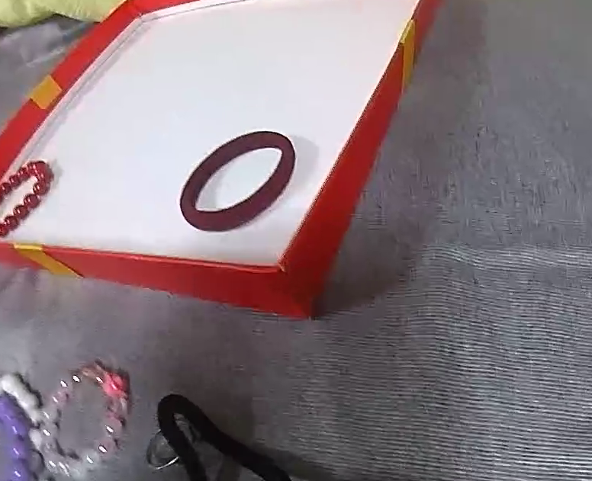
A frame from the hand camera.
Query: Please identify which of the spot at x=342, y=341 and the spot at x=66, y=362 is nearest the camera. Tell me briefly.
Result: That's the spot at x=342, y=341.
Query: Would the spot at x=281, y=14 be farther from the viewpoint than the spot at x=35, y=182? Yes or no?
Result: yes
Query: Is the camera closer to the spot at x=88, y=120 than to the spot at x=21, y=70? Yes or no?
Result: yes
